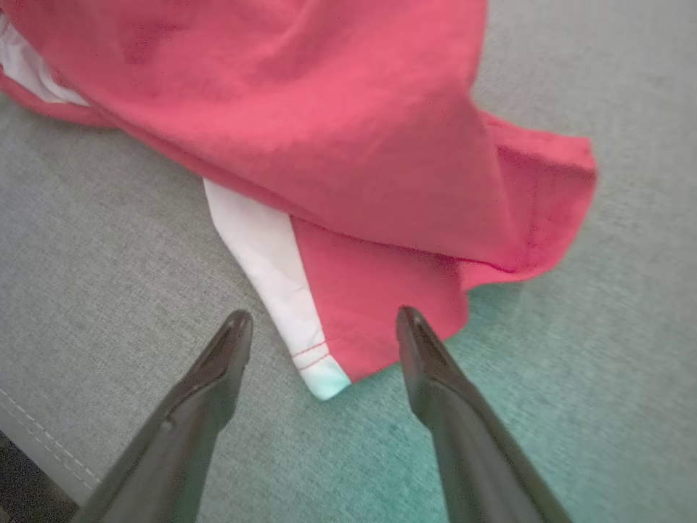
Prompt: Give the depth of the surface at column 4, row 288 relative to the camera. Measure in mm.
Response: 154 millimetres.

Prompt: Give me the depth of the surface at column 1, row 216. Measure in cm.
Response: 16.6 centimetres.

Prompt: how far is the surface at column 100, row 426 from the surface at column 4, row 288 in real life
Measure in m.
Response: 0.087 metres.

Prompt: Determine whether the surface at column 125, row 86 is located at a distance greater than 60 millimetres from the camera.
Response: Yes.

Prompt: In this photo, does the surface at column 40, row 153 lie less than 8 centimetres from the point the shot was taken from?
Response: No.

